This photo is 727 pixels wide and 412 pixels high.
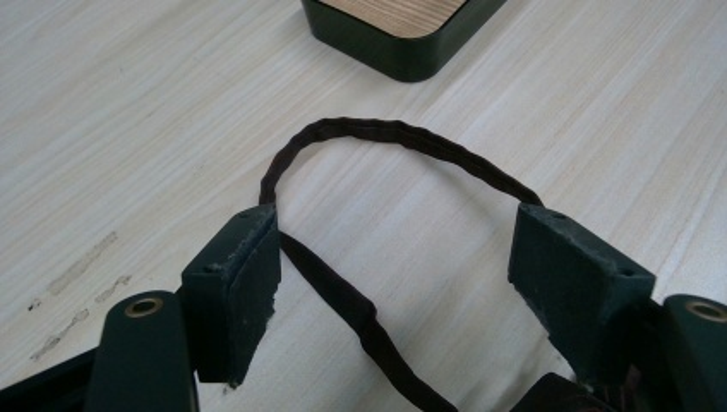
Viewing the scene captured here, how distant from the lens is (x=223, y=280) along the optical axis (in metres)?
0.068

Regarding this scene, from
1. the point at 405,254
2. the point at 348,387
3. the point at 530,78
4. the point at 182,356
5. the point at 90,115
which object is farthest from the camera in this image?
the point at 90,115

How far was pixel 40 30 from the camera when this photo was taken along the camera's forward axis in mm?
278

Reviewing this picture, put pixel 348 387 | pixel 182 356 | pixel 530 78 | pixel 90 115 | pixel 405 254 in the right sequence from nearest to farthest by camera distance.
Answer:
1. pixel 182 356
2. pixel 348 387
3. pixel 405 254
4. pixel 530 78
5. pixel 90 115

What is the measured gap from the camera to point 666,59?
0.655 feet

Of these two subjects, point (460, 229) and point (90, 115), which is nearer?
point (460, 229)

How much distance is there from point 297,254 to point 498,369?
0.096 metres

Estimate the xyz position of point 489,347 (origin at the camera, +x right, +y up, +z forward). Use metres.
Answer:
(0.051, -0.056, 0.146)

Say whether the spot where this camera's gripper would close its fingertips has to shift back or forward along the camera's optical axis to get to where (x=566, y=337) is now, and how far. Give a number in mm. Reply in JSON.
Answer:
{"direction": "back", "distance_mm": 30}

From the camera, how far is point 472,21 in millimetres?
209

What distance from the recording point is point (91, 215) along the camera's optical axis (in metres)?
0.196

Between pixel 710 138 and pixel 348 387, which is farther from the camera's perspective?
pixel 710 138

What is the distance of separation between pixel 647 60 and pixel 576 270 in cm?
18.9

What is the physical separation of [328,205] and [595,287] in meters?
0.128

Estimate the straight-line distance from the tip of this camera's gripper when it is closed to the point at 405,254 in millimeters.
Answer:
58

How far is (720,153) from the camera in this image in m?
0.171

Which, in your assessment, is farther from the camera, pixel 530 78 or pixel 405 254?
pixel 530 78

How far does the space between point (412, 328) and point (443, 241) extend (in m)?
0.041

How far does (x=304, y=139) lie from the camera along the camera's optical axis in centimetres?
20.0

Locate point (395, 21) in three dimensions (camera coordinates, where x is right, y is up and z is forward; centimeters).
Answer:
(2.0, 11.2, 22.5)

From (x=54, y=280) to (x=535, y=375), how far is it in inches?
8.78

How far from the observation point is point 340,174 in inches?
7.47

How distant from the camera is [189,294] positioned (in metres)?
0.069

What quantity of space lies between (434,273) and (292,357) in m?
0.069

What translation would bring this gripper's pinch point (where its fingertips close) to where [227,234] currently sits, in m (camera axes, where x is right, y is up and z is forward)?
(-0.041, 0.000, -0.029)

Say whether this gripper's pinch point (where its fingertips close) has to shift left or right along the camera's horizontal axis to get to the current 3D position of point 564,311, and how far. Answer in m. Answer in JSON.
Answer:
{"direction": "right", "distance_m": 0.035}

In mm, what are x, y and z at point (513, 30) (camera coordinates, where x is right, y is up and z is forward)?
(91, 105, 222)
